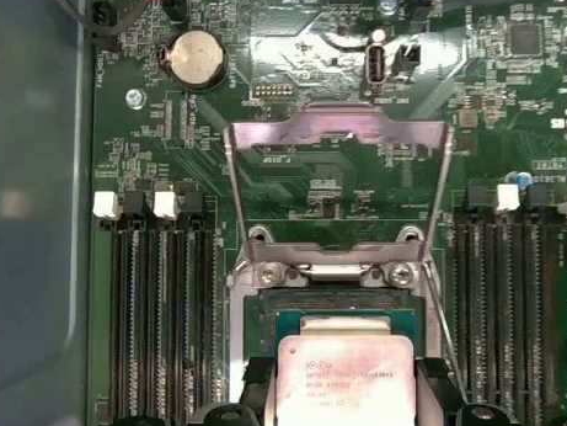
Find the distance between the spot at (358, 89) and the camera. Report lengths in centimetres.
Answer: about 17.8 centimetres
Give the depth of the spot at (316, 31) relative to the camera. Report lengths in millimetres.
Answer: about 180 millimetres
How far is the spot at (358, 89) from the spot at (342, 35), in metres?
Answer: about 0.021 metres
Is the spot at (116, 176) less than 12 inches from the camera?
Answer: yes
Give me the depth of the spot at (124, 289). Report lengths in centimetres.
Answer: about 18.1 centimetres
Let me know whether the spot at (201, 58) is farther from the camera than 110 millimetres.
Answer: yes
